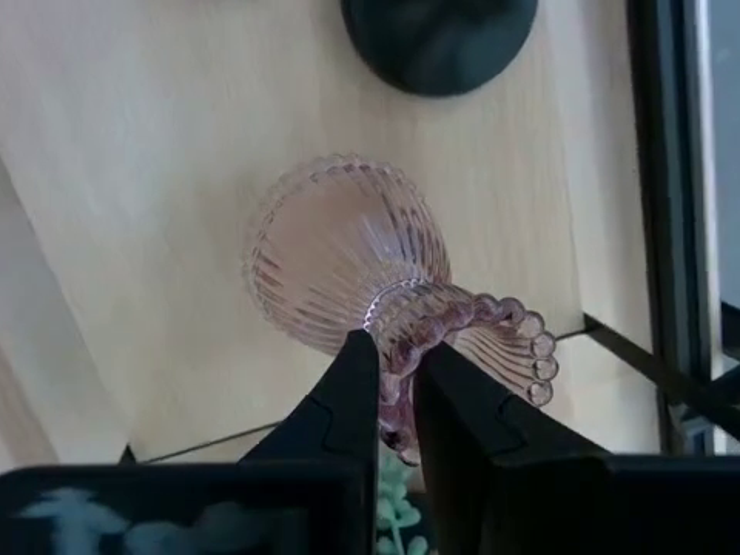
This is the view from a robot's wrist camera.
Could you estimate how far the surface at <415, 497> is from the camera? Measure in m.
~0.221 meters.
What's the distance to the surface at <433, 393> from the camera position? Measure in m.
~0.082 meters.
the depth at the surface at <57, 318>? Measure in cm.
~21.9 centimeters.
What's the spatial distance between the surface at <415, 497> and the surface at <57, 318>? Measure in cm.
~17.7 centimeters.
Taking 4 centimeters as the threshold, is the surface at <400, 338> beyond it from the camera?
Yes.
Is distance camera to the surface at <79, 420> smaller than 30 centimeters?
Yes.
